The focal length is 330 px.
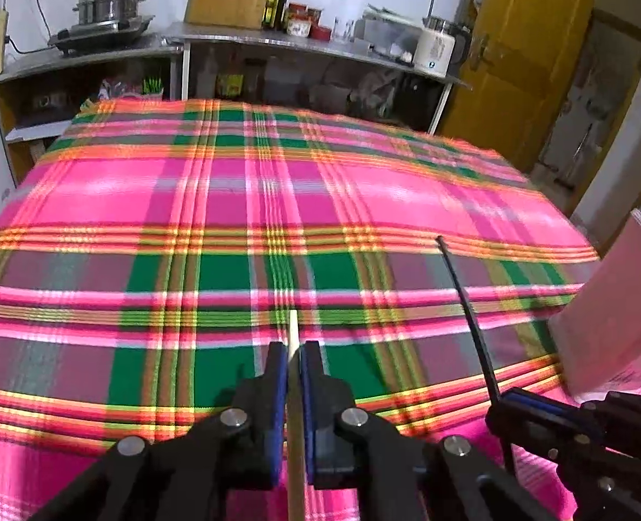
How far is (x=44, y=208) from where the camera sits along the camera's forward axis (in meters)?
0.215

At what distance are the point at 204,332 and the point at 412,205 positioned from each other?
23.8cm

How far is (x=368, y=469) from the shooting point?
0.062 metres

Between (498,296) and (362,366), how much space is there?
0.156 meters

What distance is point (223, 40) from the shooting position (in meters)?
0.838

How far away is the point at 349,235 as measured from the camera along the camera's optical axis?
0.268m

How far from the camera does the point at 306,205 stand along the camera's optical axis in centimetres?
28.5

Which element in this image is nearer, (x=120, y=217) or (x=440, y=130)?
(x=120, y=217)

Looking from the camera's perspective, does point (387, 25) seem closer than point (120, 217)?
No

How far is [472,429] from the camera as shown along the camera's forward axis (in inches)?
6.89

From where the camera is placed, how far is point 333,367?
0.188 meters

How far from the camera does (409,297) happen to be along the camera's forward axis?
0.788 ft

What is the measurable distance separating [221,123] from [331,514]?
16.52 inches

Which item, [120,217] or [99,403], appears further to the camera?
[120,217]

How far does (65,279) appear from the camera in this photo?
177 millimetres

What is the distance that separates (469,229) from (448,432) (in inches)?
8.75

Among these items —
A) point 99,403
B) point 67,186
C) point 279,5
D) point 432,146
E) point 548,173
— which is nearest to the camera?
point 99,403

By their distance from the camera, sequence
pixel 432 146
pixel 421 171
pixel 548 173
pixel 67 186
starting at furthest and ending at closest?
pixel 548 173, pixel 432 146, pixel 421 171, pixel 67 186

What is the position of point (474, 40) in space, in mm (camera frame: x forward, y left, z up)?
(1087, -684, 933)

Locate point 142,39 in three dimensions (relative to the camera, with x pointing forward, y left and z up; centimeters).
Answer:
(81.9, 57.6, 75.5)

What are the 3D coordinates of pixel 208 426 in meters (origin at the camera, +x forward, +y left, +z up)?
(0.073, 0.027, -0.042)

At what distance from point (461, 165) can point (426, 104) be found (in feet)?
3.522

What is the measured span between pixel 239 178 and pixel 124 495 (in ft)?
0.933
